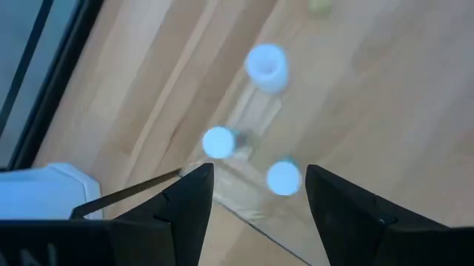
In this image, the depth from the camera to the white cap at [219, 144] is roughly 20cm.
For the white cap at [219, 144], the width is 3cm.
